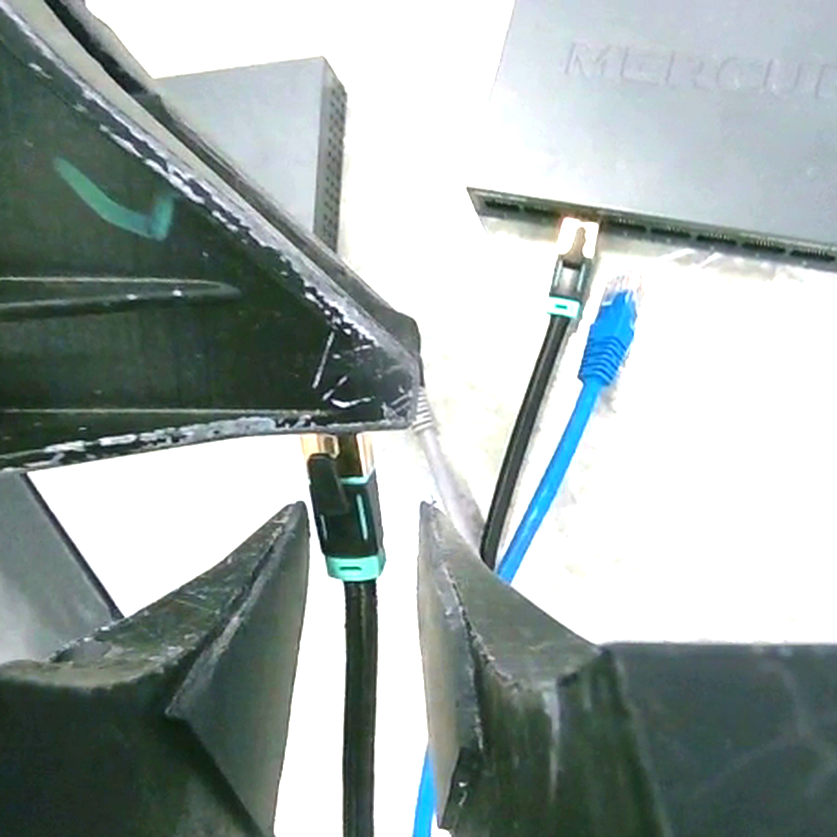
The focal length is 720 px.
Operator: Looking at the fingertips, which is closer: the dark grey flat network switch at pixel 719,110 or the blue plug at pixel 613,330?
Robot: the blue plug
